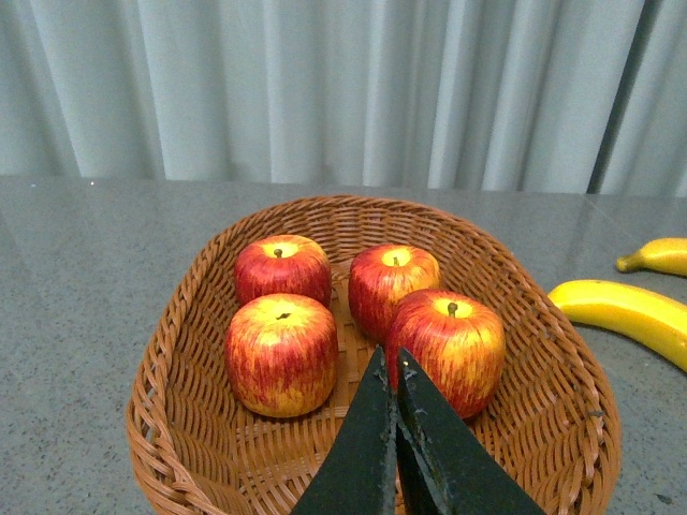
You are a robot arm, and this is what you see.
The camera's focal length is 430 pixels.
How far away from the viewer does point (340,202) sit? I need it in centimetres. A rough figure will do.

I'd estimate 42 cm.

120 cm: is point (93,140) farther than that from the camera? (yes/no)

No.

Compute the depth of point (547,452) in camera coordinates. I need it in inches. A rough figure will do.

Looks like 8 in.

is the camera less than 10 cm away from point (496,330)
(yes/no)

No.

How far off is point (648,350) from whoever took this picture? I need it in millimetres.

Looks like 338 mm.

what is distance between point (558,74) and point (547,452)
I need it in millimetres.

Approximately 564 mm.

